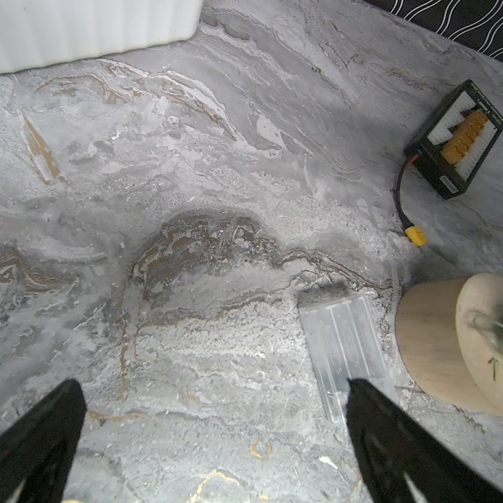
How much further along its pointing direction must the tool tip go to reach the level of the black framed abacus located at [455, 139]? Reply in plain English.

0.244 meters.

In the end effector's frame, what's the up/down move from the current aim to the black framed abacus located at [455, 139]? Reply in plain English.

I'd say 0.041 meters up.

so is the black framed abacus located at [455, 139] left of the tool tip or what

No.

